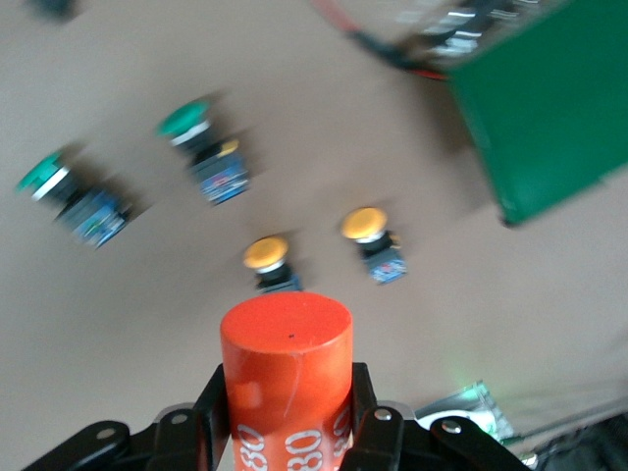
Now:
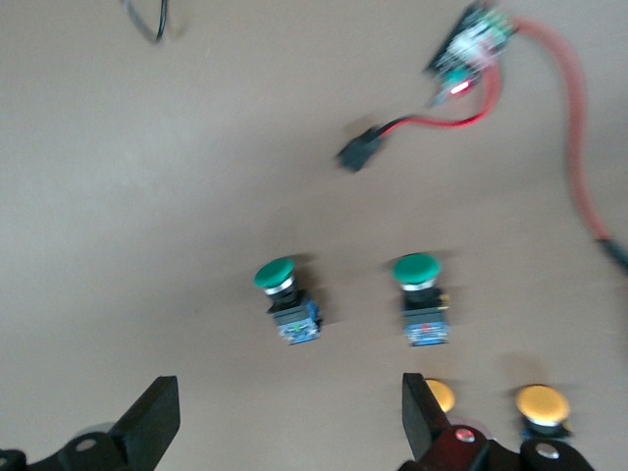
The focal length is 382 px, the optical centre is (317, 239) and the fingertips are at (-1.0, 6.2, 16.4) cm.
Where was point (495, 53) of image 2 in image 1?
out of view
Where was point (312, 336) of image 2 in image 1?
[118, 229]
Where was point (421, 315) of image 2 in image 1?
[205, 168]
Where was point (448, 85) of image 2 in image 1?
out of view
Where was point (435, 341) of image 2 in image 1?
[235, 192]
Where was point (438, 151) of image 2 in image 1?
out of view
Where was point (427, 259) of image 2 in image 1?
[192, 104]
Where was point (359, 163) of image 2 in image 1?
[62, 8]
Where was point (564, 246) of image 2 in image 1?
[323, 52]
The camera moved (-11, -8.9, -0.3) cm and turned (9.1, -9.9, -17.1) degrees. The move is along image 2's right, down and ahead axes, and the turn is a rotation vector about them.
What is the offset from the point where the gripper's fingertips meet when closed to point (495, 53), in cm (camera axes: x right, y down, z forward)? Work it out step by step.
Match in image 1: out of view, so can't triangulate
Depth by eye ≈ 26.0 cm
Right of the camera ≈ 12.3 cm
Down from the camera ≈ -12.8 cm
Offset = (right, down, depth) − fingertips = (12.3, -12.8, 26.0) − (-1.0, 6.2, 16.4) = (13.3, -19.0, 9.6) cm
Between the fingers? no
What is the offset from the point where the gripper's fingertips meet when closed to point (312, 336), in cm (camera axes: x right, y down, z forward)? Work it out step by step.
Match in image 1: (118, 229)
Lens distortion: small
With the camera's turn undone = (118, 229) rotated by (-9.1, 9.9, 17.1) degrees = (197, 243)
Parallax in x = 197 − 312 = -115 px
Pixels from centre = 197 − 317 = -120 px
Depth = (focal length × move right − pixels from centre × move ahead) / parallax = (382 × (-11) − (-120) × (-0.3)) / (-115) = (-4202 − 36) / (-115) = -4238 / (-115) = 36.9 cm
Right of the camera = (x − centre x) × depth / focal length = (312 − 317) × 36.9 / 382 = -0.5 cm
Down from the camera = (y − centre y) × depth / focal length = (336 − 239) × 36.9 / 382 = 9.4 cm
Offset = (right, down, depth) − fingertips = (-0.5, 9.4, 36.9) − (-1.0, 6.2, 16.4) = (0.5, 3.2, 20.5) cm
Between the fingers? no
